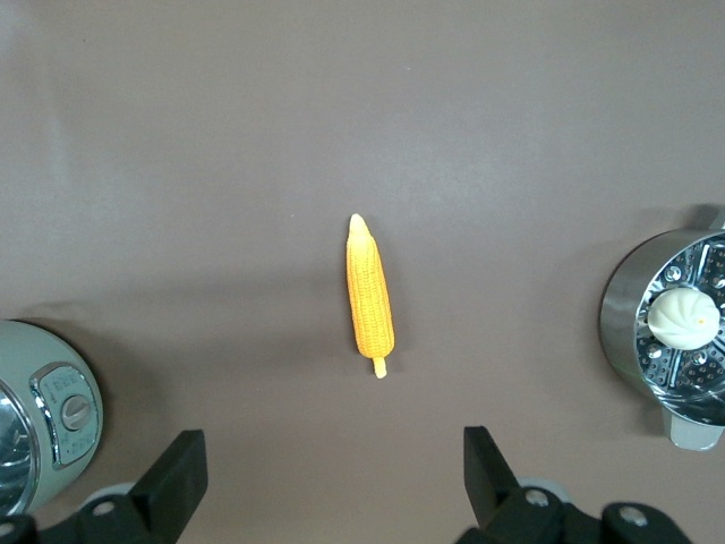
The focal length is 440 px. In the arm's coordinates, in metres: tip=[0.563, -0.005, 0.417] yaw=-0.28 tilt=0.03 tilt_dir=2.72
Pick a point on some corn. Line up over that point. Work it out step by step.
Corn: pixel (366, 286)
Going straight down, the gripper lands at: (362, 287)
Error right in the image: about 0.005 m
Error up in the image: about 0.002 m
Image right, in the arm's axes = (cos(yaw), sin(yaw)) = (cos(-0.28), sin(-0.28)) = (0.961, -0.276)
Image up, in the arm's axes = (-sin(yaw), cos(yaw)) = (0.276, 0.961)
Move = error right * image right + error up * image up = 0.005 * (0.961, -0.276) + 0.002 * (0.276, 0.961) = (0.005, 0.001) m
New position = tip + move = (0.563, -0.005) + (0.005, 0.001) = (0.568, -0.004) m
Length of the move = sqrt(0.005^2 + 0.001^2) = 0.005 m
Lined up already (within 0.02 m)? 0.005 < 0.02, so yes
